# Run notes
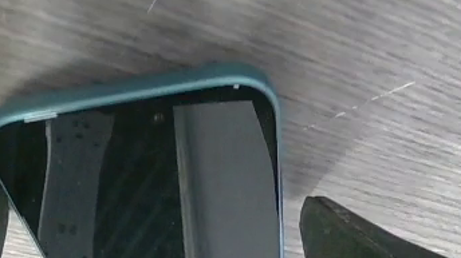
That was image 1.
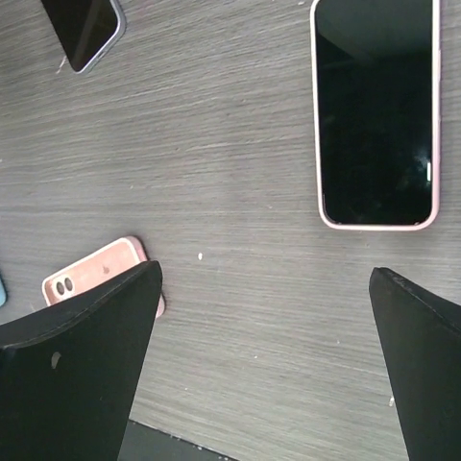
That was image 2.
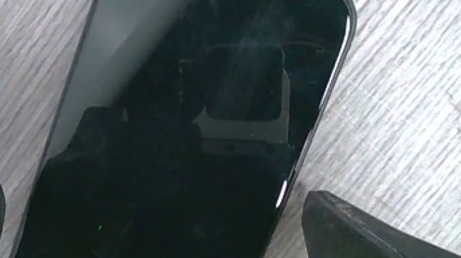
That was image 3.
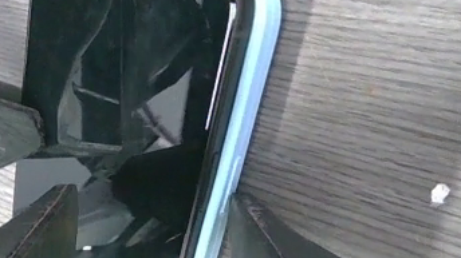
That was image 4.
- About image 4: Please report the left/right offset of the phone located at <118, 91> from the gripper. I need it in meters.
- Left by 0.009 metres
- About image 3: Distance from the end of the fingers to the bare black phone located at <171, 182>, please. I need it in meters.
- Approximately 0.011 metres
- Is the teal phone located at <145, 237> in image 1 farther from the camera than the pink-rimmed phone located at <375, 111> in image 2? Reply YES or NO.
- NO
